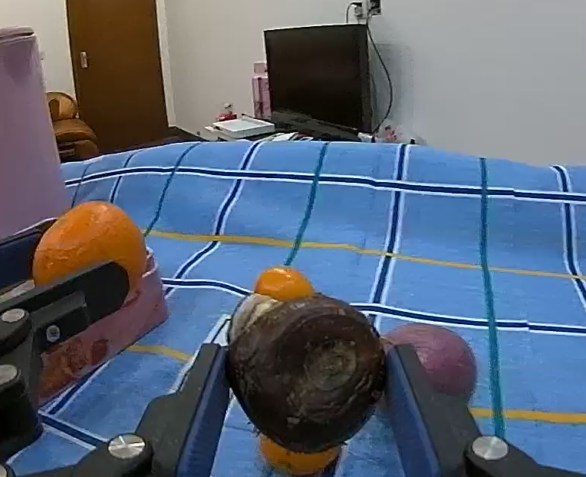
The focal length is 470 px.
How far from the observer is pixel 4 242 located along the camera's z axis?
0.529 feet

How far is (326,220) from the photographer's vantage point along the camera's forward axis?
1.359 ft

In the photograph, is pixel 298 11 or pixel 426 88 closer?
pixel 426 88

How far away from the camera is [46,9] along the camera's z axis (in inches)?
137.76

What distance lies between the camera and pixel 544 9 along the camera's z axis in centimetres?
114.1

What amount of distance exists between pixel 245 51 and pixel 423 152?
263.3cm

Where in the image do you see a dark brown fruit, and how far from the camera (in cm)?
[307, 373], 11.0 cm

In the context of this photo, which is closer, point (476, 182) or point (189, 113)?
point (476, 182)

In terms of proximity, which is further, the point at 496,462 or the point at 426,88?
the point at 426,88

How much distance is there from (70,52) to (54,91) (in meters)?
0.385

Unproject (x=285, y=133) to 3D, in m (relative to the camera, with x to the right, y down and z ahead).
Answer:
(-0.036, -0.507, 2.240)

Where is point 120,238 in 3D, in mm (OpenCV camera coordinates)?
(-62, 0, 162)

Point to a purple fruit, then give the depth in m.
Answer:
[439,358], 0.191 m

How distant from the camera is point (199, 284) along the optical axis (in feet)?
1.140

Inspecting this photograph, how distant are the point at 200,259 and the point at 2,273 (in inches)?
9.08

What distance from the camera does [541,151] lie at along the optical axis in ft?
4.295

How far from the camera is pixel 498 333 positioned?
0.876ft

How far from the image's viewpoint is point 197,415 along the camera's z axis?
0.294 ft

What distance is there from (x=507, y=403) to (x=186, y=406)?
18.6 centimetres
